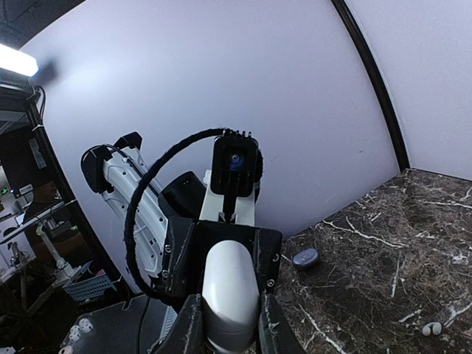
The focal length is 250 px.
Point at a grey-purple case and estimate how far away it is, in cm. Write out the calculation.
Position in the image: (305, 257)
Endpoints: (292, 264), (319, 254)
Span in pixels = √((319 − 292)² + (264 − 254)²) = 29 px
True span ≈ 6.2 cm
Distance from the camera = focal length × true span ÷ span in pixels = 250 × 6.2 ÷ 29 = 53.4 cm
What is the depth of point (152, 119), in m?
0.65
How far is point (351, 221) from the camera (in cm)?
59.7
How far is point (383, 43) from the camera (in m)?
0.57
